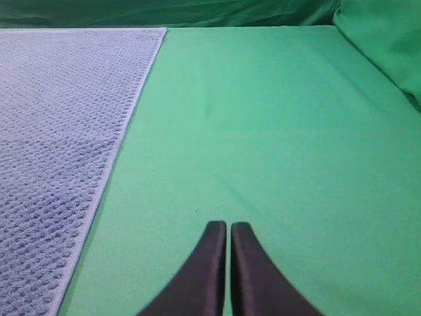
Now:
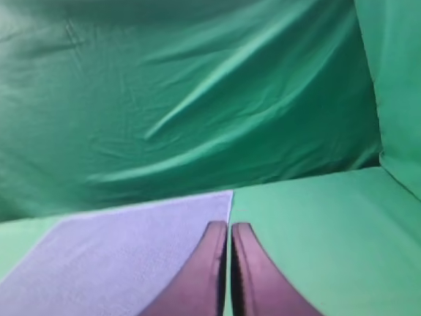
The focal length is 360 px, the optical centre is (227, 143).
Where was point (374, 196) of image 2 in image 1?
[321, 49]
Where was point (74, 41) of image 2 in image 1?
out of view
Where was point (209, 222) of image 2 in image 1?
[133, 55]
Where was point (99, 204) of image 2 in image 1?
[0, 24]
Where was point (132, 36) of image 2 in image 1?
out of view
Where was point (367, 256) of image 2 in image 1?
[301, 98]
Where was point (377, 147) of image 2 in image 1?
[334, 4]
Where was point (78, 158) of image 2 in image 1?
out of view
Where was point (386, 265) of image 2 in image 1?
[319, 107]
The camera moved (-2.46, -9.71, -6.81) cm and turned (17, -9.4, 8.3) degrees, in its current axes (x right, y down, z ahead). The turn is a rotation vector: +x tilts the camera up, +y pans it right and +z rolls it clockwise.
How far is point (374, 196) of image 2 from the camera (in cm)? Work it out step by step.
In image 1: (321, 49)
Lens distortion: small
Without the rotation = (321, 49) rotated by (-17, 9.4, -8.3) degrees = (375, 139)
Disparity in y = 139 - 196 = -57 px
Pixels from centre = 139 - 143 = -4 px
Depth = (focal length · move down - pixels from centre · move ahead) / disparity = (360 · (-9.71) - (-4) · (-6.81)) / (-57) = (-3495.6 - 27.24) / (-57) = -3522.84 / (-57) = 61.8 cm
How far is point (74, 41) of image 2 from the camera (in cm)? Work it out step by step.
In image 1: out of view, so can't triangulate
Estimated depth ≈ 74.8 cm
